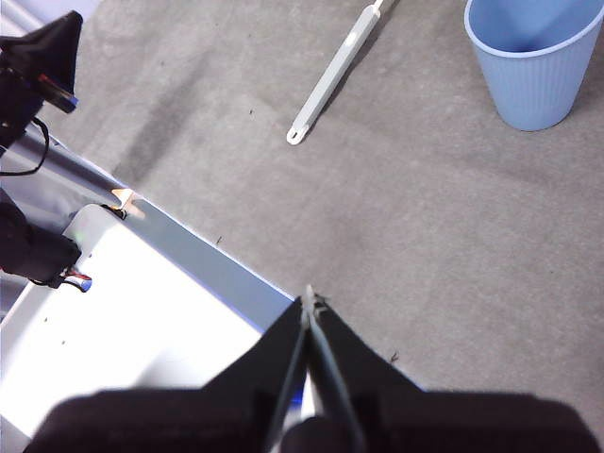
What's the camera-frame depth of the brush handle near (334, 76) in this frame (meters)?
0.441 meters
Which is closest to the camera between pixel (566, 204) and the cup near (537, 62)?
the cup near (537, 62)
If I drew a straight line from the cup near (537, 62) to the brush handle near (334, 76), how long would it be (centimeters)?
21.9 centimeters
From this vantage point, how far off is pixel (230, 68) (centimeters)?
54.0 centimeters
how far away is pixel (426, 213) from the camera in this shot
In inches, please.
14.2 inches
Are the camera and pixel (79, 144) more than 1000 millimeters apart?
no
